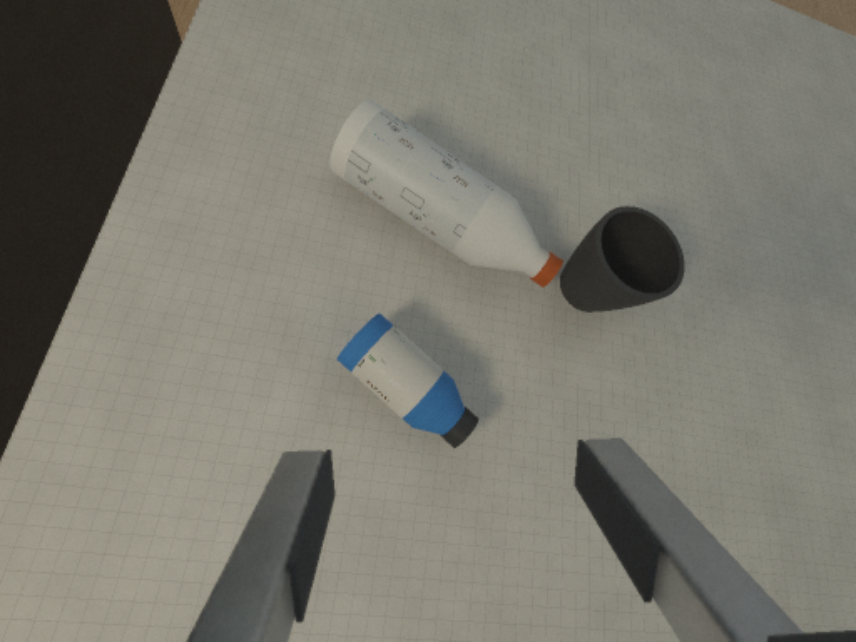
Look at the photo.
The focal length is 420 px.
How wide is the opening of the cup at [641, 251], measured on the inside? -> 7.5 centimeters
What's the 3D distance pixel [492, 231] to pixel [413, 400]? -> 14.9 centimeters
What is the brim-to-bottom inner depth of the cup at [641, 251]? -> 7.8 centimeters
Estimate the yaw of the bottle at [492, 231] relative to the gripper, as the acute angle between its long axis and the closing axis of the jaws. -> 33 degrees
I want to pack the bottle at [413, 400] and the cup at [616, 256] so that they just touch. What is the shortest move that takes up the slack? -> 14.4 centimeters
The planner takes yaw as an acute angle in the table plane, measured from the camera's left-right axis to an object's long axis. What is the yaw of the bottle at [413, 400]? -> 40 degrees
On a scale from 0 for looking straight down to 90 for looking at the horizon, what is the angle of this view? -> 22 degrees
